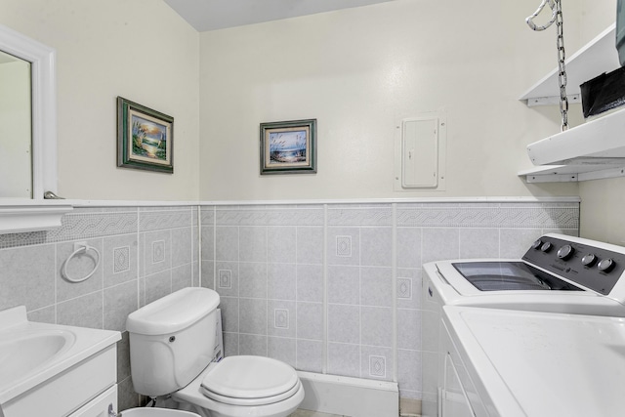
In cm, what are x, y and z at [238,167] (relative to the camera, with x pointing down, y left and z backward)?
(-27, 48, -203)

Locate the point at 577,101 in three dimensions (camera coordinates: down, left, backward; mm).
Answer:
(-541, -1334, -1559)

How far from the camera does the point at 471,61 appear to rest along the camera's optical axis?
5.62ft

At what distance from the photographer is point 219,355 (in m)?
1.92

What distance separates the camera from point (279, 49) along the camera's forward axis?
197 cm

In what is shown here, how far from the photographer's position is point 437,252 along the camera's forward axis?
1.75 metres

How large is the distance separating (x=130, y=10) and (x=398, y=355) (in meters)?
2.34

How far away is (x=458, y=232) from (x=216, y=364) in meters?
1.48

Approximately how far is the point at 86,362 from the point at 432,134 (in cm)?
180

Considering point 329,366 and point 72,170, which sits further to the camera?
point 329,366

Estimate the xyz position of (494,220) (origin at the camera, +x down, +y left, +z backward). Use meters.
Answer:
(0.06, -0.99, -1.69)

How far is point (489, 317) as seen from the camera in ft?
2.99

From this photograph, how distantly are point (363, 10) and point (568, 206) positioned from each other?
1575mm

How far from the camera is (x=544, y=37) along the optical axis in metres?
1.62

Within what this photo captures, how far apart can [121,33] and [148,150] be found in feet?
1.86

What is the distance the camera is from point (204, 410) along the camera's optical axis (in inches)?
56.8

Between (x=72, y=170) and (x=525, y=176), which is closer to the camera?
(x=72, y=170)

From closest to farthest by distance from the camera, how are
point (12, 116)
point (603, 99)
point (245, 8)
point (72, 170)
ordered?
point (603, 99), point (12, 116), point (72, 170), point (245, 8)

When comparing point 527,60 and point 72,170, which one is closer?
point 72,170

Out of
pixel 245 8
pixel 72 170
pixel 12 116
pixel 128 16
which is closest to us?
pixel 12 116

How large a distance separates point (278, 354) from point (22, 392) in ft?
4.63

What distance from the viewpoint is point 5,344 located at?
919mm

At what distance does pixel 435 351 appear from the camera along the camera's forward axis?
1242mm
